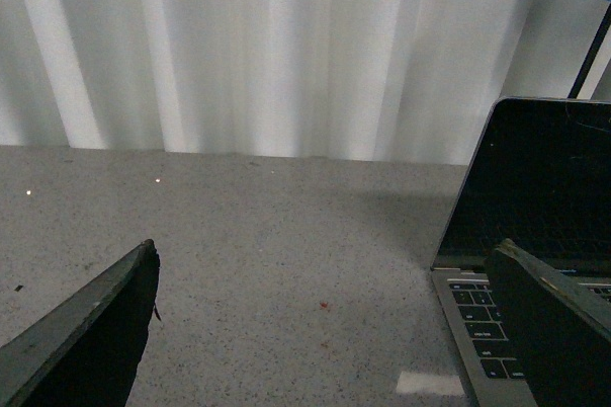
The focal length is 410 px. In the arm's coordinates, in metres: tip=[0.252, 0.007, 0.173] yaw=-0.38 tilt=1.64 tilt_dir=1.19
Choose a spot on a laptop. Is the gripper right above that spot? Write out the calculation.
Laptop: at (530, 195)
Where the gripper would land: below the image
Error right in the image ~ 0.218 m
Error up in the image ~ 0.237 m
Image right, in the arm's axes = (cos(yaw), sin(yaw)) = (cos(-0.38), sin(-0.38)) = (0.929, -0.371)
Image up, in the arm's axes = (-sin(yaw), cos(yaw)) = (0.371, 0.929)
Move = error right * image right + error up * image up = 0.218 * (0.929, -0.371) + 0.237 * (0.371, 0.929) = (0.290, 0.139) m
Goal = tip + move = (0.252, 0.007) + (0.290, 0.139) = (0.542, 0.146) m
Length of the move = sqrt(0.290**2 + 0.139**2) = 0.322 m
Lined up (within 0.02 m)? 0.322 >= 0.02, so no
